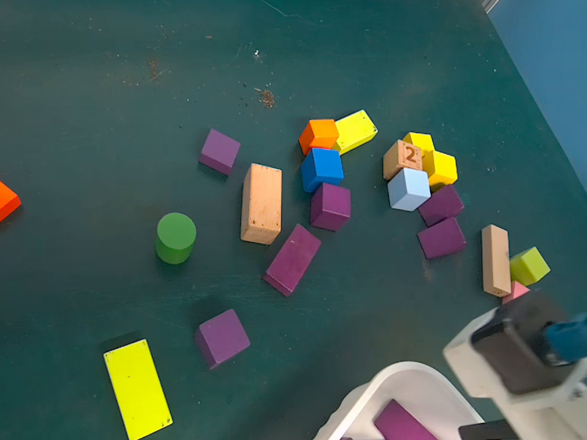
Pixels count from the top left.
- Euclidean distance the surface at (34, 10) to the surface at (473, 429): 0.480 metres
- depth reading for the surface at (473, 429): 0.256 metres
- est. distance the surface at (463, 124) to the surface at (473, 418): 0.366 metres
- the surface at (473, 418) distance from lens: 0.287 metres
